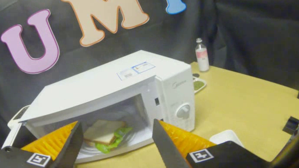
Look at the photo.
Please tell me the depth of the spot at pixel <24, 24> as seen from the camera. Use centimeters.
37.2 centimeters
farther from camera: the spot at pixel <29, 64> than the sandwich located at <105, 134>?
yes
Guess how far the spot at pixel <116, 13> is from the lens. Use centimeters.
52.6 centimeters
Quick one: depth of the spot at pixel <154, 65>? Use centimeters.
34.8 centimeters
